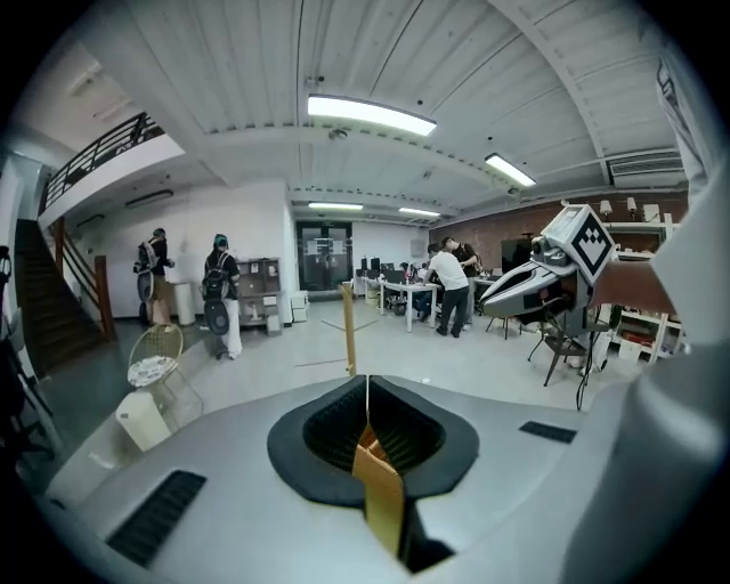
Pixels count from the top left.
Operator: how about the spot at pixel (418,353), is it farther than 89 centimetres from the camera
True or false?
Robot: true
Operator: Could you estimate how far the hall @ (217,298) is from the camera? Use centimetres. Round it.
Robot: 176 centimetres
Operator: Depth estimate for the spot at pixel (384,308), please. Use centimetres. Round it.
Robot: 443 centimetres
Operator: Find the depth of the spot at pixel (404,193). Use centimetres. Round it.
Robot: 387 centimetres
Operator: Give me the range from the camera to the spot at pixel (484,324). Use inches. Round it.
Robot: 115 inches
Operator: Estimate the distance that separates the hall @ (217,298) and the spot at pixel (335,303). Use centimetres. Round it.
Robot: 337 centimetres
